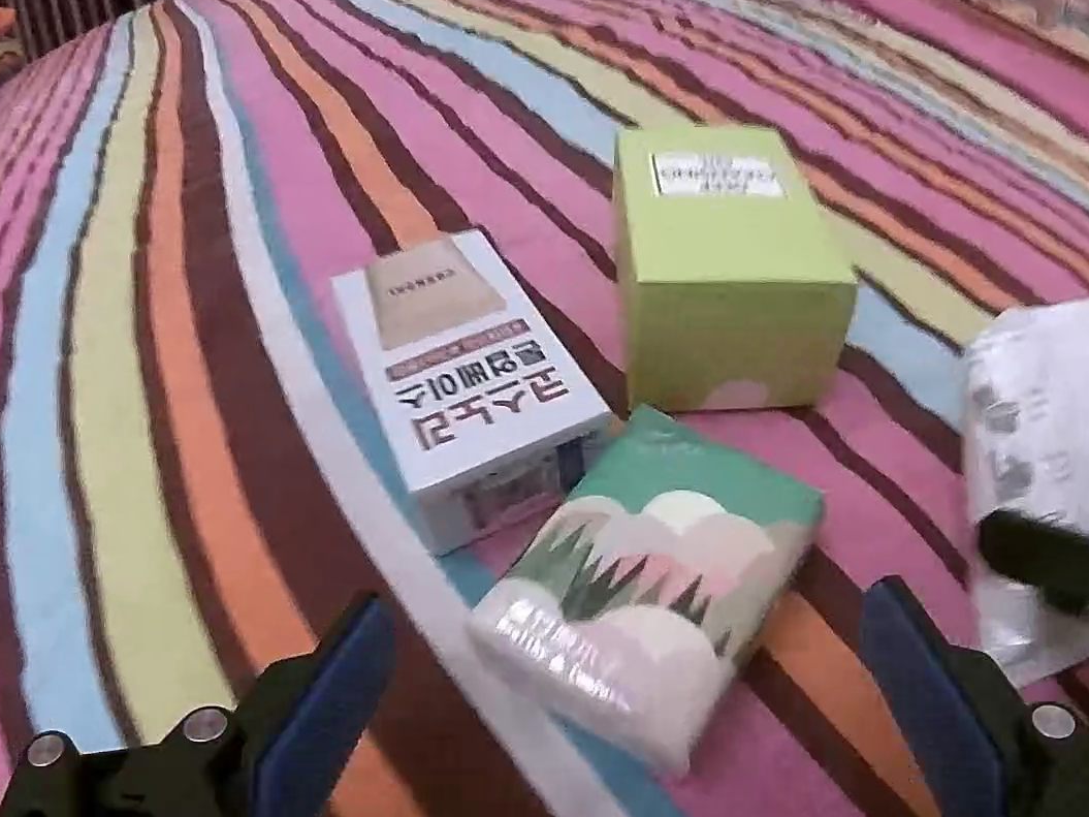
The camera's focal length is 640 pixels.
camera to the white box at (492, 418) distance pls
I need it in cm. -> 13.0 centimeters
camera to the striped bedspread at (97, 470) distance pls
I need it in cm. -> 14.3 centimeters
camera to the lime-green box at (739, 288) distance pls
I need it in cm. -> 13.9 centimeters
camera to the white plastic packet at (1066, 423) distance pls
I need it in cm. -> 12.4 centimeters
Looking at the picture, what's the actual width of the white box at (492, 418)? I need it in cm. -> 4.4 centimeters
